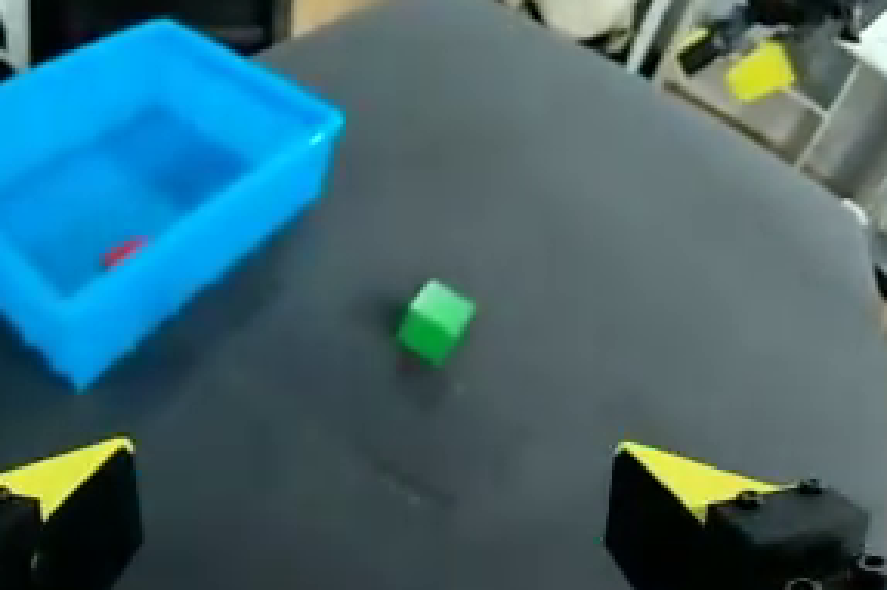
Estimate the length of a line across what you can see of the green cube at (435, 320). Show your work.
True span: about 4.3 cm
Opposite edges: (418, 356), (451, 290)
Apparent span = sqrt((451 - 418)^2 + (356 - 290)^2) = 74 px
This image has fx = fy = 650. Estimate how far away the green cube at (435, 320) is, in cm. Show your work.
Depth = focal length * true span / apparent span = 650 * 4.3 / 74 = 37.8 cm
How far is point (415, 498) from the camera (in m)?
0.300
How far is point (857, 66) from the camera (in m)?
2.180
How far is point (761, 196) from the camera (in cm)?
66.1
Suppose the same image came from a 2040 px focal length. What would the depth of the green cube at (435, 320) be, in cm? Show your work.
Depth = focal length * true span / apparent span = 2040 * 4.3 / 74 = 118.5 cm
